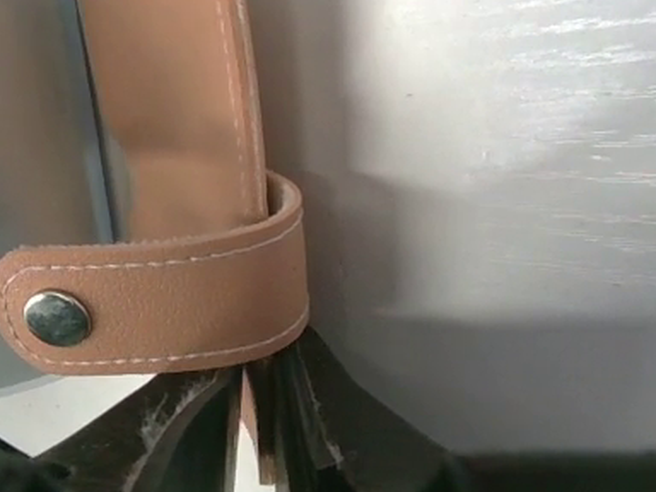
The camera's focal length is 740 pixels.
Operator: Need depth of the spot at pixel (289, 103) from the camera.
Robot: 13.3 centimeters
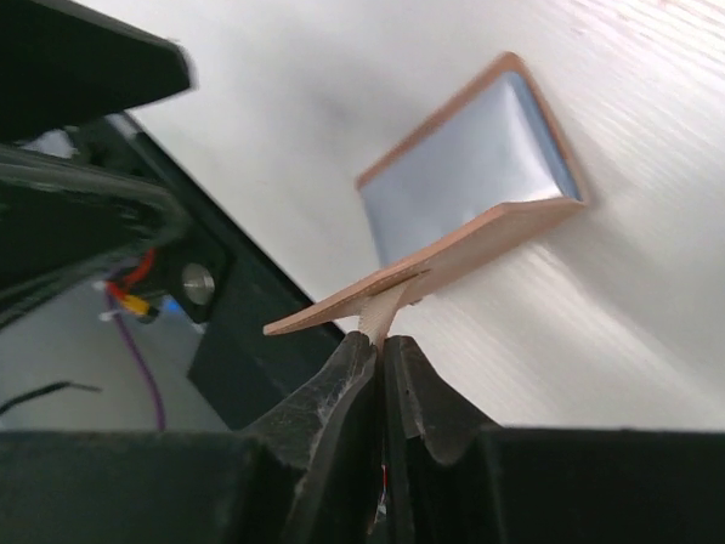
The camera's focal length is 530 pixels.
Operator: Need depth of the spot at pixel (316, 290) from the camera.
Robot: 32.1 centimeters
